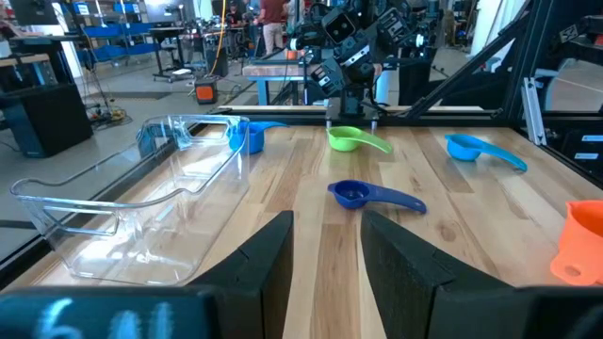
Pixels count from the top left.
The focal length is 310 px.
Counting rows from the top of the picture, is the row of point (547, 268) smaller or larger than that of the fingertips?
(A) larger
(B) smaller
(A)
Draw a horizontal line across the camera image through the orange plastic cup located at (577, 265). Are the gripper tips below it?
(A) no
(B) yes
(A)
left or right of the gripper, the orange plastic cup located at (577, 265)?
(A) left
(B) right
(B)
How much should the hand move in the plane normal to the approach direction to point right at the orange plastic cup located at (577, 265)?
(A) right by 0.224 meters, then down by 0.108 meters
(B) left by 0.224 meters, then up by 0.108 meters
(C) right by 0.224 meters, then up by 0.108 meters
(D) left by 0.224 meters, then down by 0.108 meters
(A)
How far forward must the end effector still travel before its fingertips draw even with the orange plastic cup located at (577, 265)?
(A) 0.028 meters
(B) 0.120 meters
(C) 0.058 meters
(B)
